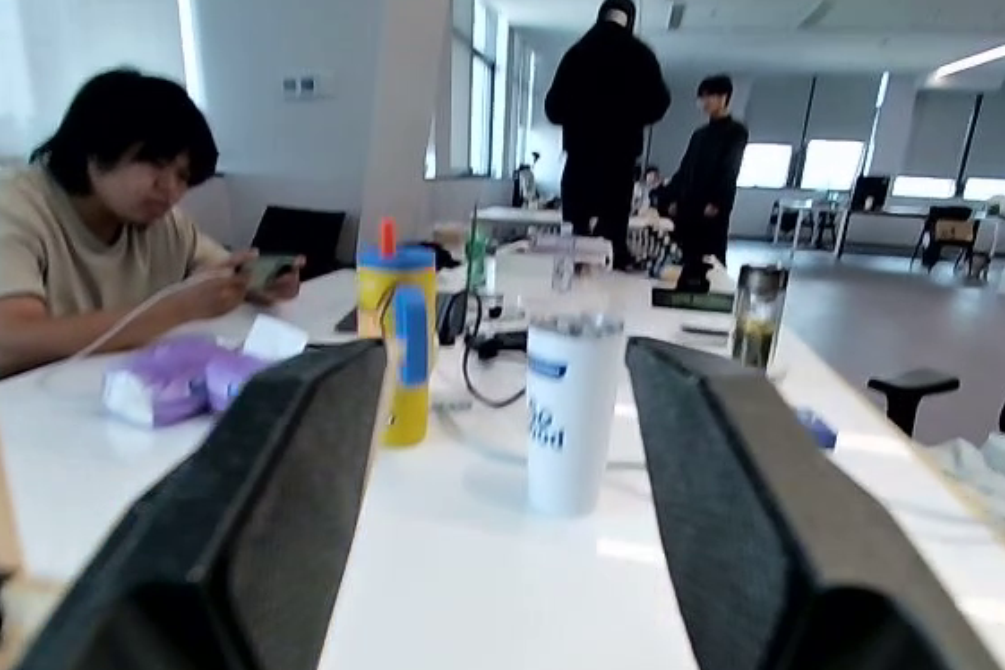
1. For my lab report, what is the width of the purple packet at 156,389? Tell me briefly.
The real-world width of the purple packet at 156,389 is close to 12.6 cm.
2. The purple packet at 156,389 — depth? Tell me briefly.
From the viewpoint of this photo, the purple packet at 156,389 is 62.2 cm away.
